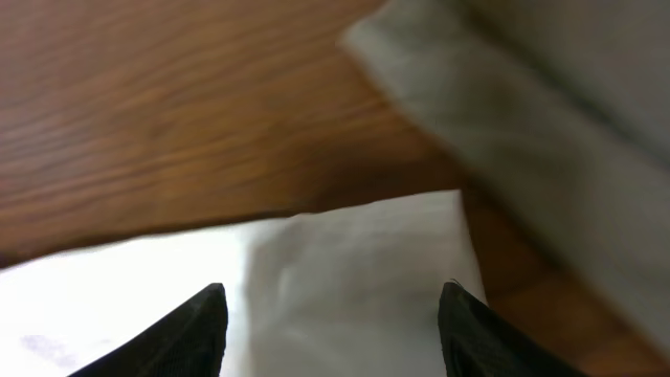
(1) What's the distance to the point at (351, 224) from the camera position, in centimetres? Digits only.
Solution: 11.0
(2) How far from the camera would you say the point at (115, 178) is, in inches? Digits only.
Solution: 5.3
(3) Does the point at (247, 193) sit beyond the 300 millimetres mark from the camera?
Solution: no
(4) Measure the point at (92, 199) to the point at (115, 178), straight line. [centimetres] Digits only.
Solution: 1.3
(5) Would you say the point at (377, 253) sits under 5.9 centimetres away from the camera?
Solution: no
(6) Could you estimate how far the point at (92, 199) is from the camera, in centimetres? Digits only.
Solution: 13.4
